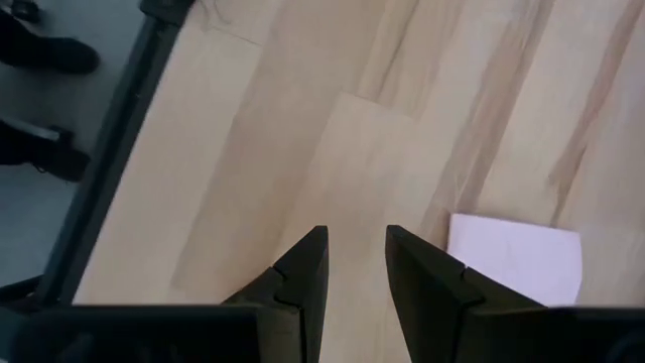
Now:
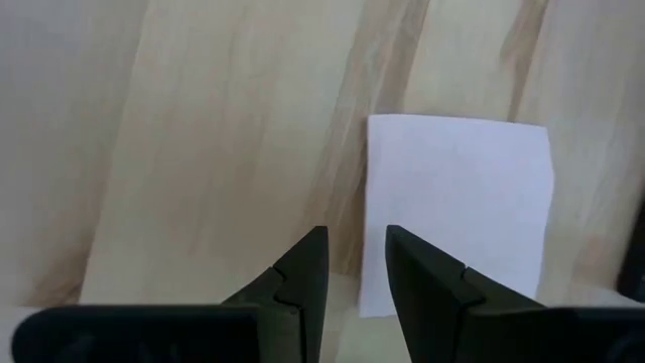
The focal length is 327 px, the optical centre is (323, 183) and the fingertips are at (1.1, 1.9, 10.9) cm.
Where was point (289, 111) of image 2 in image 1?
[399, 204]
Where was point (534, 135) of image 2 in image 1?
[568, 239]
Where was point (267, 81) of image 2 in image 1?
[388, 183]
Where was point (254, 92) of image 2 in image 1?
[379, 188]
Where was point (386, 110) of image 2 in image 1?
[464, 209]
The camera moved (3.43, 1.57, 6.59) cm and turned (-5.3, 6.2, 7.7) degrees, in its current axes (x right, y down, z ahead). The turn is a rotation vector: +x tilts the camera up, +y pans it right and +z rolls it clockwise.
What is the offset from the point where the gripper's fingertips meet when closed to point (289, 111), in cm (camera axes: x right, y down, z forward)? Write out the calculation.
Match in image 1: (399, 204)
Lens distortion: small
With the camera's turn undone = (399, 204) rotated by (5.3, -6.2, -7.7) degrees = (363, 166)
Parallax in x = 363 − 289 = 74 px
Pixels from centre = 363 − 323 = 40 px
Depth = (focal length × move right − pixels from centre × move ahead) ÷ parallax = (327 × 3.43 − 40 × 6.59) ÷ 74 = (1121.61 − 263.6) ÷ 74 = 858.01 ÷ 74 = 11.6 cm
Right of the camera = (x − centre x) × depth ÷ focal length = (289 − 323) × 11.6 ÷ 327 = -1.2 cm
Down from the camera = (y − centre y) × depth ÷ focal length = (111 − 183) × 11.6 ÷ 327 = -2.6 cm
Offset = (right, down, depth) − fingertips = (-1.2, -2.6, 11.6) − (1.1, 1.9, 10.9) = (-2.3, -4.5, 0.7) cm
Between the fingers? no
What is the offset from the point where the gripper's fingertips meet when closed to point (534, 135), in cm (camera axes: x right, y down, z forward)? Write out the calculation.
Match in image 1: (568, 239)
Lens distortion: small
With the camera's turn undone = (568, 239) rotated by (5.3, -6.2, -7.7) degrees = (518, 177)
Parallax in y = 177 − 135 = 42 px
Pixels from centre = 177 − 183 = -6 px
Depth = (focal length × move down − pixels from centre × move ahead) ÷ parallax = (327 × 1.57 − (-6) × 6.59) ÷ 42 = (513.39 − (-39.54)) ÷ 42 = 552.93 ÷ 42 = 13.2 cm
Right of the camera = (x − centre x) × depth ÷ focal length = (534 − 323) × 13.2 ÷ 327 = 8.5 cm
Down from the camera = (y − centre y) × depth ÷ focal length = (135 − 183) × 13.2 ÷ 327 = -1.9 cm
Offset = (right, down, depth) − fingertips = (8.5, -1.9, 13.2) − (1.1, 1.9, 10.9) = (7.4, -3.8, 2.3) cm
Between the fingers? no
